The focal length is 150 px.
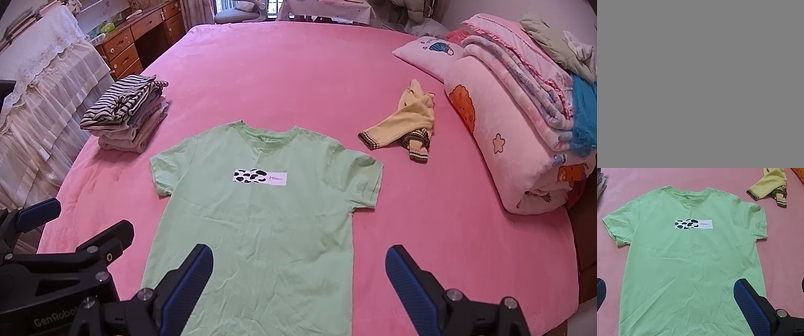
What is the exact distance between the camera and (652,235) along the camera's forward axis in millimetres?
499

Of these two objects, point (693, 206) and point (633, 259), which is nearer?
point (633, 259)

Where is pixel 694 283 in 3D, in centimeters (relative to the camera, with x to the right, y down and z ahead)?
(-1.7, 9.3, 45.3)

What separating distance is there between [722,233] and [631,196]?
40.1cm

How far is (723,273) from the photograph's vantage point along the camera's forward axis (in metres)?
0.479

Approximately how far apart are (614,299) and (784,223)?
733mm

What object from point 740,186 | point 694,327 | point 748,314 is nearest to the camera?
point 748,314

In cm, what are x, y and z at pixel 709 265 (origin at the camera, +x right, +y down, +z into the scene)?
(2.8, 4.2, 48.4)

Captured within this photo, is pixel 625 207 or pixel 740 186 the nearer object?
pixel 625 207

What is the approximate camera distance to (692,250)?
49.8 centimetres

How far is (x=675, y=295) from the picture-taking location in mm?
429

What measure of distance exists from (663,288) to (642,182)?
47.6 cm

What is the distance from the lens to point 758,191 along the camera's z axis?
66.0cm

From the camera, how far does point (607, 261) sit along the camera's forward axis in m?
0.437

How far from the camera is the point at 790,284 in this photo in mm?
495

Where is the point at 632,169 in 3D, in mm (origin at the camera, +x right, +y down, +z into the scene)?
(-323, -411, 626)

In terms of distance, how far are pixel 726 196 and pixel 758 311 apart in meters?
0.593

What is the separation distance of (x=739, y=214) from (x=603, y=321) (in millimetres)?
610

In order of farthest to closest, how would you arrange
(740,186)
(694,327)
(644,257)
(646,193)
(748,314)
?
1. (740,186)
2. (646,193)
3. (644,257)
4. (694,327)
5. (748,314)

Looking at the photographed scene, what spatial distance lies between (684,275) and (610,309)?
0.250 m

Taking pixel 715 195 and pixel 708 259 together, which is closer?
pixel 708 259

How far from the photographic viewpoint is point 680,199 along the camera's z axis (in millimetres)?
578

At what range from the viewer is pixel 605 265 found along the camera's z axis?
1.414 ft
